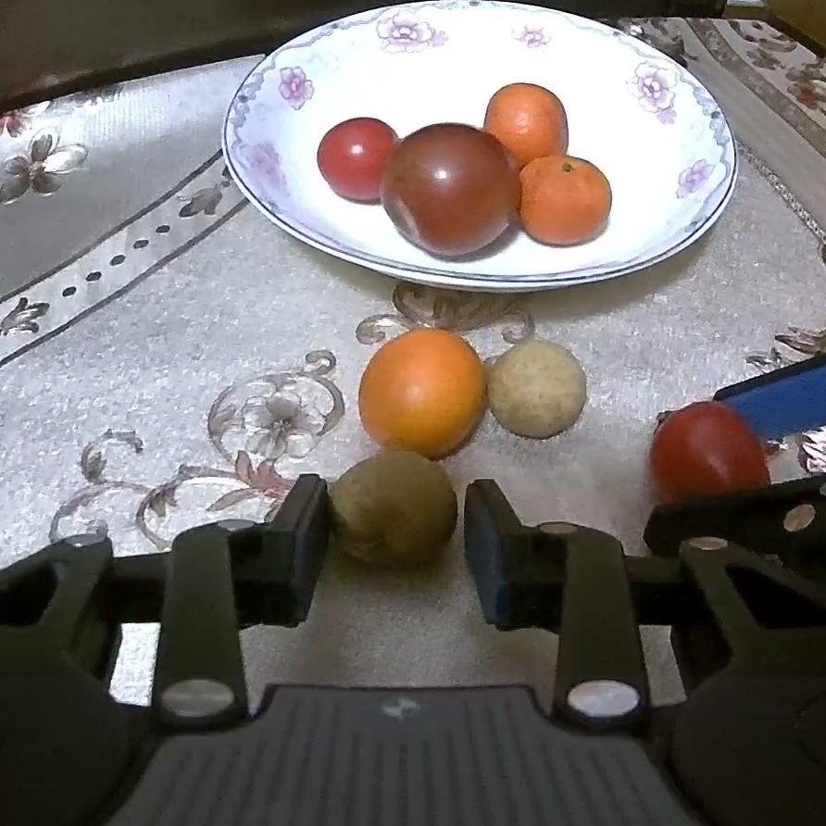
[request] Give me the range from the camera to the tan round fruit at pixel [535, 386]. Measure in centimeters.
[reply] 17.3 cm
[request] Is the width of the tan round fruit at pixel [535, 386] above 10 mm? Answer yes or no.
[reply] yes
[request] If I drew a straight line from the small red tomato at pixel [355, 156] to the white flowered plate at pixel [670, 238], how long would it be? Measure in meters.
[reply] 0.104 m
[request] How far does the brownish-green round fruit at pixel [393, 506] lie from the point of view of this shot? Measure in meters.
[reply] 0.146 m
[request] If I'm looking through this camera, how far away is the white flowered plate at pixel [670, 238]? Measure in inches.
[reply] 7.6 in
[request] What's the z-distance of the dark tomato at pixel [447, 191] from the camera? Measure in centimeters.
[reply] 19.6 cm
